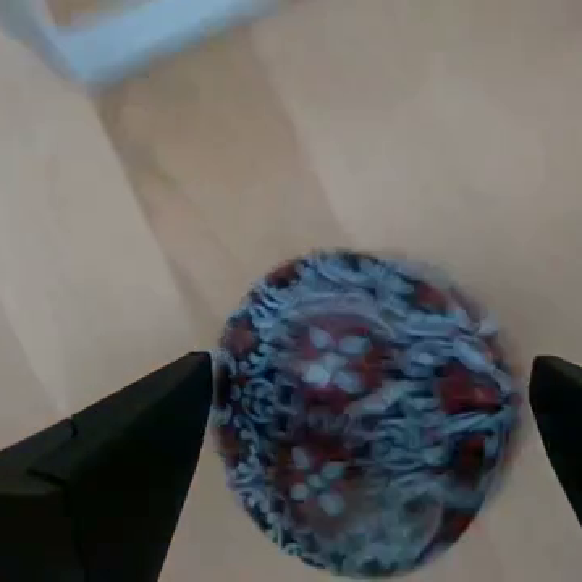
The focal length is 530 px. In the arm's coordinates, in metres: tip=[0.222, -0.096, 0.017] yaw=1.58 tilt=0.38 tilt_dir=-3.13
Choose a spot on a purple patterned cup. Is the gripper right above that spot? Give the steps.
Purple patterned cup: at (371, 413)
Where the gripper would land: (378, 379)
Offset right in the image ≈ -0.002 m
Offset up in the image ≈ -0.006 m
Image right, in the arm's axes = (cos(yaw), sin(yaw)) = (cos(1.58), sin(1.58)) = (-0.009, 1.000)
Image up, in the arm's axes = (-sin(yaw), cos(yaw)) = (-1.000, -0.009)
Move = offset right · image right + offset up · image up = -0.002 · (-0.009, 1.000) + (-0.006) · (-1.000, -0.009) = (0.006, -0.002) m
New position = tip + move = (0.222, -0.096) + (0.006, -0.002) = (0.228, -0.098) m
Distance to move = √(0.006² + (-0.002)²) = 0.006 m
Lined up (within 0.02 m)? 0.006 < 0.02, so yes
